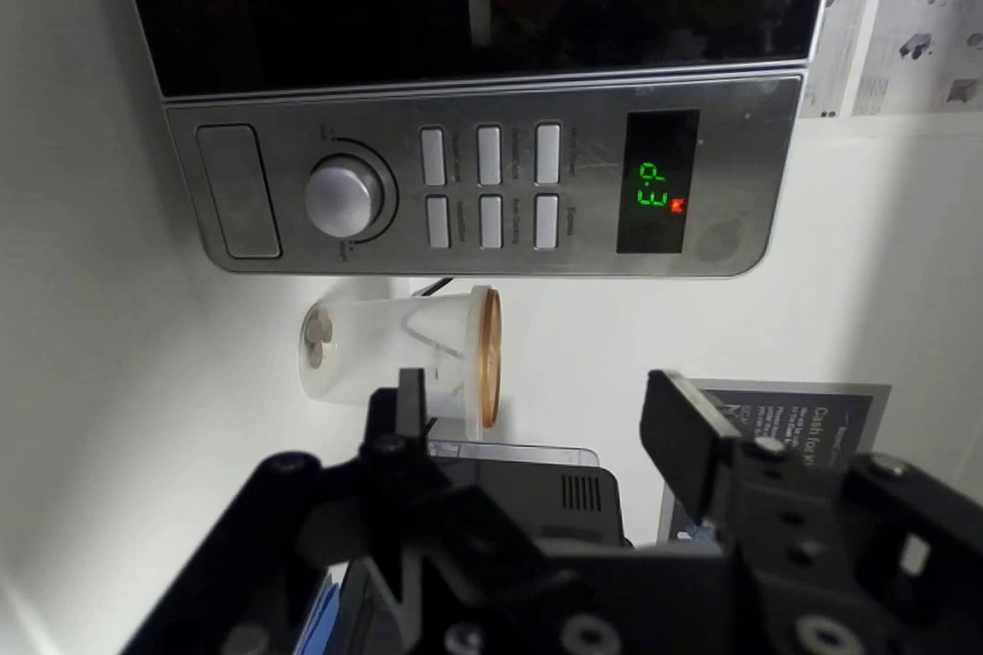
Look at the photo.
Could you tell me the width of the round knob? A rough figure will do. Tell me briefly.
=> 0.03m or so.
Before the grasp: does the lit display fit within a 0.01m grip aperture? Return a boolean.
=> false
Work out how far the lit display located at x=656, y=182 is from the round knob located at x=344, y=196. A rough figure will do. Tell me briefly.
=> approx 0.12m
